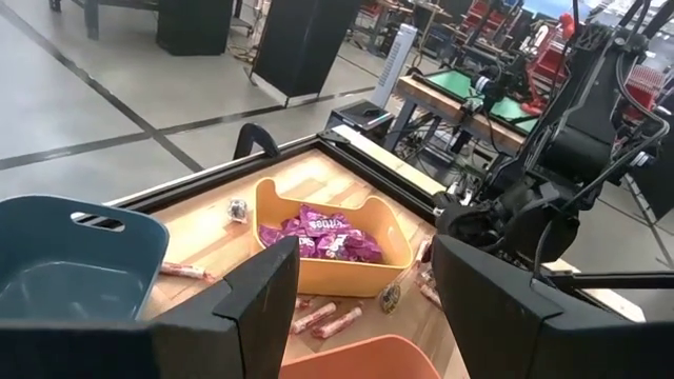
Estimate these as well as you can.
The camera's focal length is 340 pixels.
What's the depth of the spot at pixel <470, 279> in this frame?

8.2 cm

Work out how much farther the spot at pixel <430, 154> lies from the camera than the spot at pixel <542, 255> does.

238.3 cm

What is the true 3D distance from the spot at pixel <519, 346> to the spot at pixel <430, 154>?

278.5 cm

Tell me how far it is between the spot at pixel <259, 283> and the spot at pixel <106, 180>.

190.9 cm

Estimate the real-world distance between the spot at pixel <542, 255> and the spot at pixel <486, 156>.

286.2 cm

